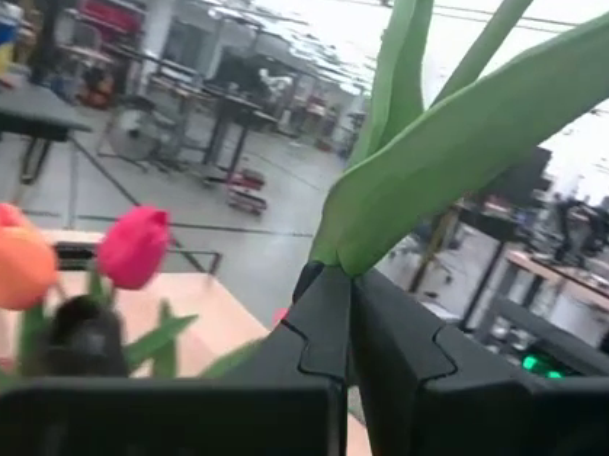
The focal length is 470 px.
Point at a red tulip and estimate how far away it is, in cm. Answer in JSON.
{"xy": [134, 246], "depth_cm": 25.4}
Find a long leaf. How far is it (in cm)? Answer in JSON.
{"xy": [470, 137], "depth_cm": 9.9}
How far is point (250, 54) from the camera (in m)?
4.942
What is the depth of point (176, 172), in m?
4.925
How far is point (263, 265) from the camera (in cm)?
352.1
